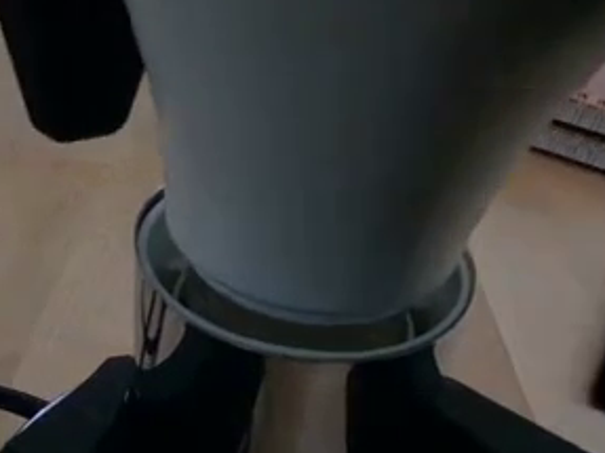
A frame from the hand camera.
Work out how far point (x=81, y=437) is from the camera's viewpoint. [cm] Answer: 7.3 centimeters.
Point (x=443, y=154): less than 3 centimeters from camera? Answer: No.
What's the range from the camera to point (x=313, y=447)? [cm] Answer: 8.7 centimeters.
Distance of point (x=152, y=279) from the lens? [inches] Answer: 3.2 inches.
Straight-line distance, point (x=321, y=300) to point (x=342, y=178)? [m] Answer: 0.018 meters.
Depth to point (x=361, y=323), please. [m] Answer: 0.083 meters.
